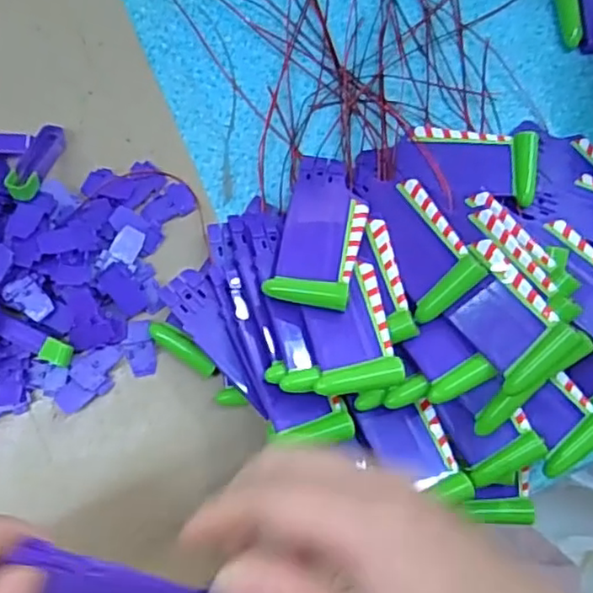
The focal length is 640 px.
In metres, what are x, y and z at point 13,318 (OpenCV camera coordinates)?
(-0.135, 0.011, 0.302)

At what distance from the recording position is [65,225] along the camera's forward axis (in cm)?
30.4

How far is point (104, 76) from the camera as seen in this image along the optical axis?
33.0 centimetres

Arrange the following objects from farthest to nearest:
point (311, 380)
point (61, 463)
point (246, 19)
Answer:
point (246, 19)
point (61, 463)
point (311, 380)

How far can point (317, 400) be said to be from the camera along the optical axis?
0.954 ft

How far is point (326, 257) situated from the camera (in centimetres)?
29.3

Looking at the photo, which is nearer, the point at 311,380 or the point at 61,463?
the point at 311,380

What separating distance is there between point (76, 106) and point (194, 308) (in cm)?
12.4

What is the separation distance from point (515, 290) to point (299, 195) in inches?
4.40

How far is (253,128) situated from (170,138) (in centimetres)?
4.3

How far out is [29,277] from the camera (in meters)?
0.298

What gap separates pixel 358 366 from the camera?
0.892 ft

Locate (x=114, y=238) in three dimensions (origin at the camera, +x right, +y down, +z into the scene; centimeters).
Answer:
(-8.9, -2.8, 31.2)

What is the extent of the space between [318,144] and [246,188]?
1.77 inches

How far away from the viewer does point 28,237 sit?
293mm

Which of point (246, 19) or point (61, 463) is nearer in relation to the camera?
point (61, 463)

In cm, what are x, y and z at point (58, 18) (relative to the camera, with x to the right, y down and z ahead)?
(-12.4, -14.5, 32.9)

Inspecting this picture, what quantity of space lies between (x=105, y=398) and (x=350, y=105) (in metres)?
0.194

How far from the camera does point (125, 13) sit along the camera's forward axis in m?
0.334

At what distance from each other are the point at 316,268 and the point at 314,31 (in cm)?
14.0

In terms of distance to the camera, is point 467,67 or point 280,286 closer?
point 280,286

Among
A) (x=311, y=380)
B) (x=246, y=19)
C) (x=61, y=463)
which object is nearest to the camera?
(x=311, y=380)

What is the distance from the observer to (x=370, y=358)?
274 millimetres
